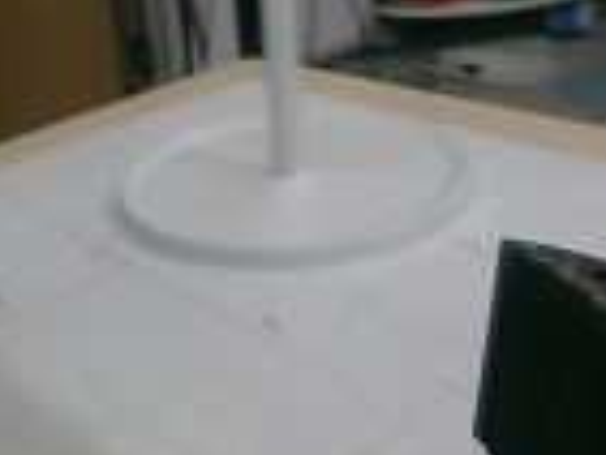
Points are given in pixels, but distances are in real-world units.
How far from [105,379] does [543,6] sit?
3.122 m

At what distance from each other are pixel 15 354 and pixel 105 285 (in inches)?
2.89

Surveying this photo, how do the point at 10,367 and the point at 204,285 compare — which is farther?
the point at 204,285

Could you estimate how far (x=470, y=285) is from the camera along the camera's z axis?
0.474 meters

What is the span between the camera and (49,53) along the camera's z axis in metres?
2.130

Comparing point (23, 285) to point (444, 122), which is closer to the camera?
point (23, 285)

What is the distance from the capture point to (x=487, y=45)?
328.0 centimetres

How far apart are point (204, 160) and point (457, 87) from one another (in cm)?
240.8

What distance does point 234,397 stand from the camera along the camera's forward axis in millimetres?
398

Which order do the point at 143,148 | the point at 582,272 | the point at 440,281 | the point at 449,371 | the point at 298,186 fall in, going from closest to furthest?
the point at 582,272 < the point at 449,371 < the point at 440,281 < the point at 298,186 < the point at 143,148

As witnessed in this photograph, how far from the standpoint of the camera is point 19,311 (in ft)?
1.544

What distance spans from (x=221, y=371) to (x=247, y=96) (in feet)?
1.292

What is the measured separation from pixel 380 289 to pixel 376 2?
286.4 centimetres

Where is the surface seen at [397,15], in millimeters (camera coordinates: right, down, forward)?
(285, -690, 3230)

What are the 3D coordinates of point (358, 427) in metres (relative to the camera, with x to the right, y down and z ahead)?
(0.020, 0.078, 0.379)

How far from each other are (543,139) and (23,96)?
168.4 centimetres

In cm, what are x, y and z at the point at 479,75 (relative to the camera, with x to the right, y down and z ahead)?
(50.2, -45.5, 302.9)

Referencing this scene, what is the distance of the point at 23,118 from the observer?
211.4 cm

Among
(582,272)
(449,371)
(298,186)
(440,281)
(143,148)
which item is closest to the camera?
(582,272)

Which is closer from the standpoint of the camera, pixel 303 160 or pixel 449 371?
pixel 449 371

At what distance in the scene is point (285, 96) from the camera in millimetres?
562

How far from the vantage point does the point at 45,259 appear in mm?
523

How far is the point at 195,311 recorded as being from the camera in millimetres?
463
